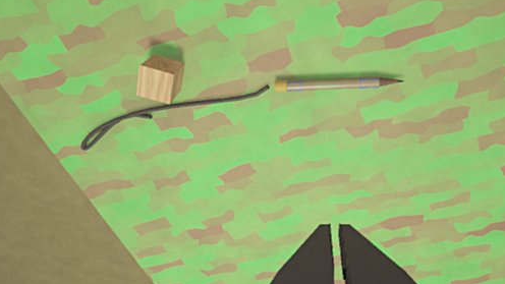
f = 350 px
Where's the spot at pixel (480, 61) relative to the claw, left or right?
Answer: right
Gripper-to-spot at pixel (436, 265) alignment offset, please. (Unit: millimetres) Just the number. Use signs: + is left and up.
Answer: (-175, -316)
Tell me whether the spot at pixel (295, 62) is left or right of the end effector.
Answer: left
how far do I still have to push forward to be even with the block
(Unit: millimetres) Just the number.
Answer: 221
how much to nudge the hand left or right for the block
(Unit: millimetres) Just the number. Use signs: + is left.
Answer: 154
